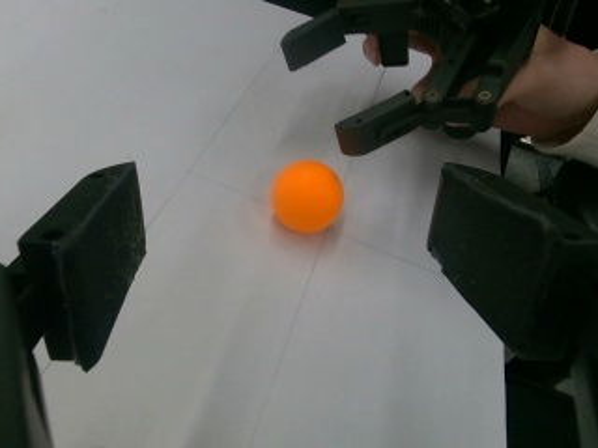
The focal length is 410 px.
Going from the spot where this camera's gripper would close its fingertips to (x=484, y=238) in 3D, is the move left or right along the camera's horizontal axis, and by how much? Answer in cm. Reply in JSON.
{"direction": "right", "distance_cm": 4.6}

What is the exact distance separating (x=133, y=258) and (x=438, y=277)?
0.191 meters

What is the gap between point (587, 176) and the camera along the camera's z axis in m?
0.322

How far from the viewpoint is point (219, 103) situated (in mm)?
294

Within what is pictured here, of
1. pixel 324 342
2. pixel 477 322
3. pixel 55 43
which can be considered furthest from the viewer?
pixel 55 43

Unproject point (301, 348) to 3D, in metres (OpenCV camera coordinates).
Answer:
(0.001, 0.060, 0.196)

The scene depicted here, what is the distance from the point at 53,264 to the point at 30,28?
327mm

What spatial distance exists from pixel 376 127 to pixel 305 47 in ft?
0.291

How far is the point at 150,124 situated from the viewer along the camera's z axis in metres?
0.263

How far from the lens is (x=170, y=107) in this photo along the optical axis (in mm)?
279

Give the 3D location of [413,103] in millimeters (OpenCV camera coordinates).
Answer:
(56, -60, 207)

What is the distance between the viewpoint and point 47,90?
26.0 cm

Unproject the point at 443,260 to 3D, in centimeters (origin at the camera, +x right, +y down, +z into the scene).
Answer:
(3.7, 0.9, 10.9)

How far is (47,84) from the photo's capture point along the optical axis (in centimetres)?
26.3

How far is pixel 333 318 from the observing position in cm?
21.0

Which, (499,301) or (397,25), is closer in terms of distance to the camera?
(499,301)

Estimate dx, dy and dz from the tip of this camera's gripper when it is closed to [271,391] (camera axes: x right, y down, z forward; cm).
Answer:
(-0.7, 7.9, 7.3)

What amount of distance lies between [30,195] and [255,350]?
148 mm

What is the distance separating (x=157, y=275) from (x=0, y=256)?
76 millimetres

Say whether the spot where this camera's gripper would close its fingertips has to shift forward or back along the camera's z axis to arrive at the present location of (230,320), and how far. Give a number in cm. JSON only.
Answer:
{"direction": "forward", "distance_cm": 8.8}

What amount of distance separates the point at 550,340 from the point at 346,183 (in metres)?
0.197

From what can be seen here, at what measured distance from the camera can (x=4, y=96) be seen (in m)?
0.247

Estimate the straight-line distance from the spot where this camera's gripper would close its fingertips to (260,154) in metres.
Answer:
0.171

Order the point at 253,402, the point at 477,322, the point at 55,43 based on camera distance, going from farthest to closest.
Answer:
the point at 55,43 > the point at 477,322 > the point at 253,402

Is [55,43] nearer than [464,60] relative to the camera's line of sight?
No

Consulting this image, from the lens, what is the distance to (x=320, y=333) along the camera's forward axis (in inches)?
8.01

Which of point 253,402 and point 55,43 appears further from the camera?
point 55,43
